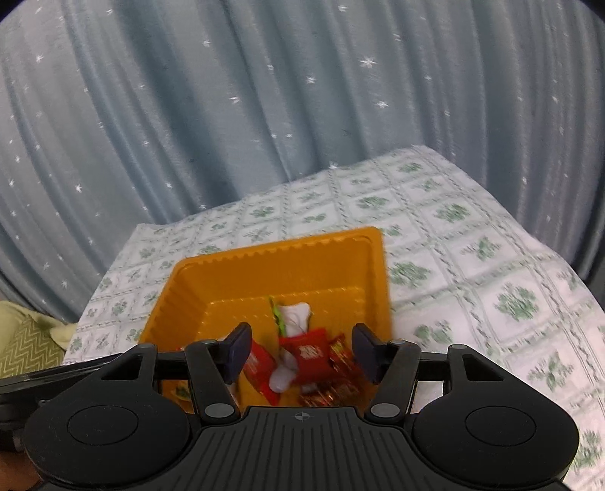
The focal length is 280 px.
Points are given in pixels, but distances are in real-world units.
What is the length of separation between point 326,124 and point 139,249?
0.535m

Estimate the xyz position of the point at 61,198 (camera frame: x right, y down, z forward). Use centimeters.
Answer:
(-72.6, -19.0, 61.1)

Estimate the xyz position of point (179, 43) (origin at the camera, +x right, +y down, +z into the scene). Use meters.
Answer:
(-0.249, -0.443, 0.405)

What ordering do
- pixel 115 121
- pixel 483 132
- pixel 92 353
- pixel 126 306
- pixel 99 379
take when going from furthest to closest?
1. pixel 483 132
2. pixel 115 121
3. pixel 126 306
4. pixel 92 353
5. pixel 99 379

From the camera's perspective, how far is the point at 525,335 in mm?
204

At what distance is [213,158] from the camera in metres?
0.648

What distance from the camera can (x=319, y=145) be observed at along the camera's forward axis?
0.633 metres

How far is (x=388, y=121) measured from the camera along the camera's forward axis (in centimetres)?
55.4

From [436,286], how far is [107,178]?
783 mm

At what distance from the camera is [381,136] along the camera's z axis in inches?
22.86

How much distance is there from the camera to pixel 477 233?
31.6cm

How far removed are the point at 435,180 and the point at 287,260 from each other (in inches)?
11.98

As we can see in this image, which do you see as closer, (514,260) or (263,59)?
(514,260)

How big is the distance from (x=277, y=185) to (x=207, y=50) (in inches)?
13.59

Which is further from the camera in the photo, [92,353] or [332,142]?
[332,142]

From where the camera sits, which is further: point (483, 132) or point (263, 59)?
point (483, 132)

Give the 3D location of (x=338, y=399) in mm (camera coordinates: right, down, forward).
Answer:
(32, 120, 225)

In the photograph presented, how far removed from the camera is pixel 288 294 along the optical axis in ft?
1.147

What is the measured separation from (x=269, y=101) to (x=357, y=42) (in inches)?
8.97

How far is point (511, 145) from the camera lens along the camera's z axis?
1.843 feet

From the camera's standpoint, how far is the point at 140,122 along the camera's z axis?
535 millimetres

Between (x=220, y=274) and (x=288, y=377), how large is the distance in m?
0.173

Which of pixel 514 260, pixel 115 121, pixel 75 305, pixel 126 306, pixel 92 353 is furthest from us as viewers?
pixel 75 305
